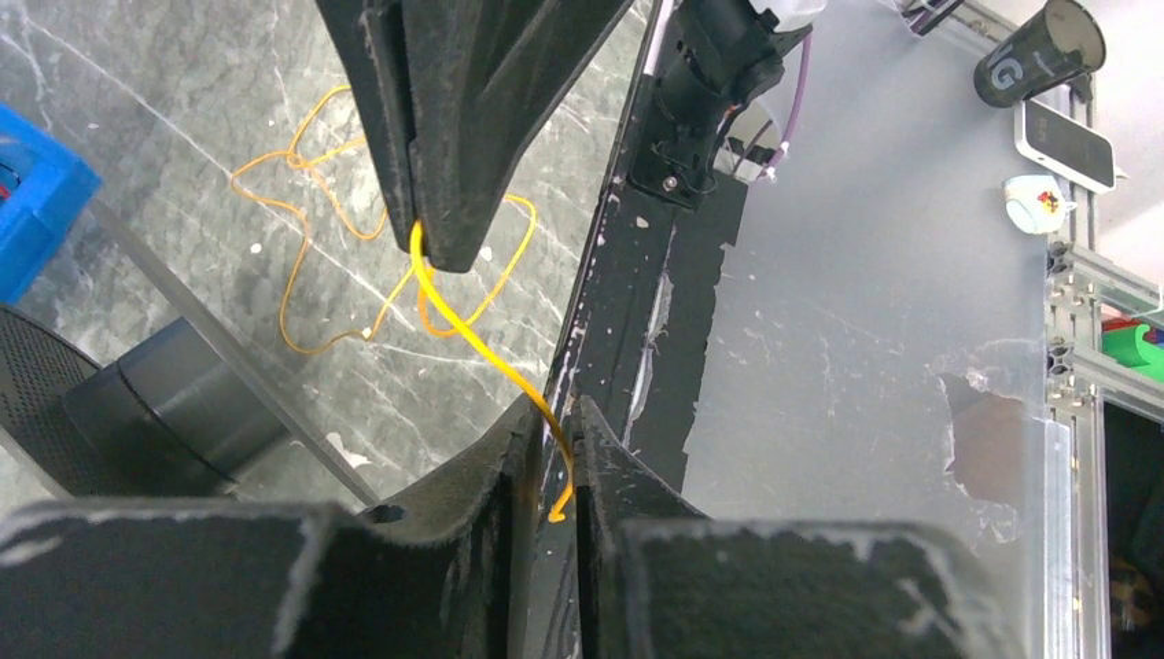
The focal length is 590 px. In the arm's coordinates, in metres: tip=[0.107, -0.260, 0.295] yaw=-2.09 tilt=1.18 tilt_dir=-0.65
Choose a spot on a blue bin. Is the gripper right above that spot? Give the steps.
Blue bin: pixel (50, 181)
Going straight down, the gripper lands at: (448, 464)
Offset right in the picture ≈ -0.237 m
Offset up in the picture ≈ 0.146 m
Picture right, in the arm's axes = (cos(yaw), sin(yaw)) = (cos(-2.09), sin(-2.09)) = (-0.496, -0.868)
Picture up, in the arm's axes = (-sin(yaw), cos(yaw)) = (0.868, -0.496)
Move = offset right · picture right + offset up · picture up = -0.237 · (-0.496, -0.868) + 0.146 · (0.868, -0.496) = (0.244, 0.133) m
New position = tip + move = (0.107, -0.260) + (0.244, 0.133) = (0.351, -0.127) m
Length of the move = √(0.244² + 0.133²) = 0.278 m
Lined up (within 0.02 m)? 0.278 ≥ 0.02, so no
